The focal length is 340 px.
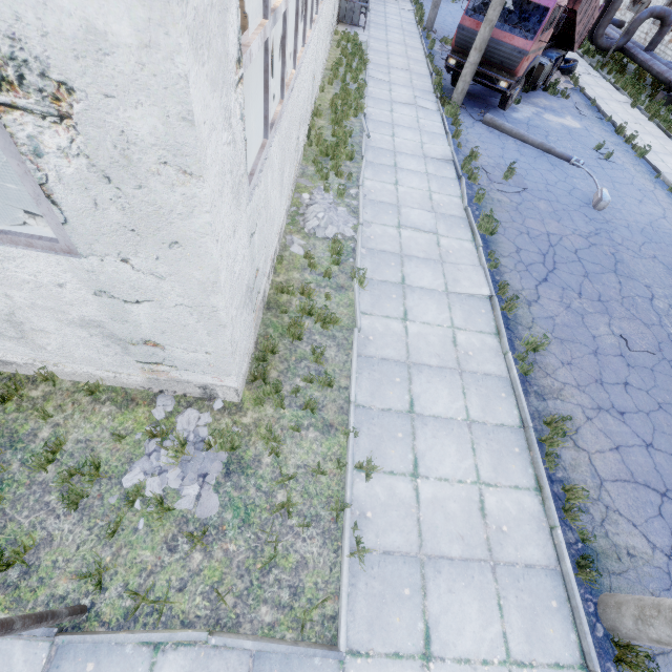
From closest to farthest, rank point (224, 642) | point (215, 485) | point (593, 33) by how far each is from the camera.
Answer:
point (224, 642) < point (215, 485) < point (593, 33)

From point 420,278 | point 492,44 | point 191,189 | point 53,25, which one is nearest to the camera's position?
point 53,25

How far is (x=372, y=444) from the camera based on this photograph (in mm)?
5219

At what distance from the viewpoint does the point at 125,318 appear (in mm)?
3648

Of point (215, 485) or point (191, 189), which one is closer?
point (191, 189)

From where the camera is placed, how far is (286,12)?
173 inches

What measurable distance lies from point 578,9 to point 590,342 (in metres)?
14.9

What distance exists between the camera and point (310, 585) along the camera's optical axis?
161 inches

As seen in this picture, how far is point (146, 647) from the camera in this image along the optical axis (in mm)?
3562

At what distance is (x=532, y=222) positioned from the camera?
977 cm

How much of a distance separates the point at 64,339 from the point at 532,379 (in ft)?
24.7

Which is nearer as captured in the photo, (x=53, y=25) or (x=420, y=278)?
(x=53, y=25)

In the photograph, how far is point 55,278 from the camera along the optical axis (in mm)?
3199

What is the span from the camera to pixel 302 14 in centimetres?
635

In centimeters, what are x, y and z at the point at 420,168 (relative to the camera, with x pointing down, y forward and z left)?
(-523, 1049, -264)

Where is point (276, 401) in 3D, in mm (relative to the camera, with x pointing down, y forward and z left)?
(1006, 5148, 909)

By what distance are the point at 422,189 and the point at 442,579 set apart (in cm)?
927

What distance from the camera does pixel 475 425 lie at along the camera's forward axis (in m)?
5.70

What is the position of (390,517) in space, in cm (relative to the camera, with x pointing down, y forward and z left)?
(252, 467, -75)

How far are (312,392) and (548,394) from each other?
4.47 meters

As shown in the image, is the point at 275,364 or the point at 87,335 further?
the point at 275,364

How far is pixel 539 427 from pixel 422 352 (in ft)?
7.76

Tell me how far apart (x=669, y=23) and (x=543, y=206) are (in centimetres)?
2333
